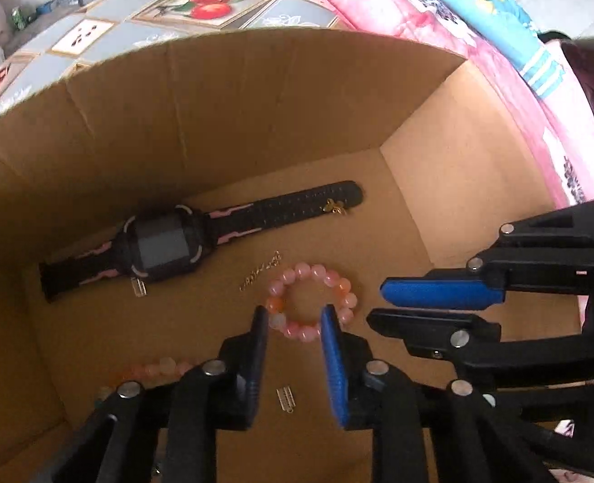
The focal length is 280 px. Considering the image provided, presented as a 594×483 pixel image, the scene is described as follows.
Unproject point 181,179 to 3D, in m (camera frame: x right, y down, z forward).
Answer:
(-0.061, -0.033, 0.137)

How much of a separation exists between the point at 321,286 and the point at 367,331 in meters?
0.043

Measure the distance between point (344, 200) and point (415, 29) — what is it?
10.96 inches

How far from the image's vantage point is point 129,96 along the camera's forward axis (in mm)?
71

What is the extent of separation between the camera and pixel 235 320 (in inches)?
6.02

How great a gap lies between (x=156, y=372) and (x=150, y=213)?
0.090 meters

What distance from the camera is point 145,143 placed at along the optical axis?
0.097 metres

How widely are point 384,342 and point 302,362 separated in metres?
0.059

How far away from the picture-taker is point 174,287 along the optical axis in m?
0.148

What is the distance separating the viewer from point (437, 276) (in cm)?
11.8

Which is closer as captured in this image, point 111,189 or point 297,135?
point 111,189

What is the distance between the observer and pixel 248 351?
3.36 inches

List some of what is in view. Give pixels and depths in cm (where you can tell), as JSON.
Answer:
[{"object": "short gold chain", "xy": [260, 270]}, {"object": "open cardboard box", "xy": [208, 93], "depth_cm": 9.0}, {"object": "fruit-patterned table", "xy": [181, 2]}]

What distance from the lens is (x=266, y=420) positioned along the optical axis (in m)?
0.142

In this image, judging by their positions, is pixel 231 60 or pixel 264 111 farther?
pixel 264 111

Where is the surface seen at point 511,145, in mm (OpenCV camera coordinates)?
(115, -53, 111)

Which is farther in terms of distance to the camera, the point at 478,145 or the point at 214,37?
the point at 478,145

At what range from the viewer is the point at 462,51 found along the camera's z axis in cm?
26.4
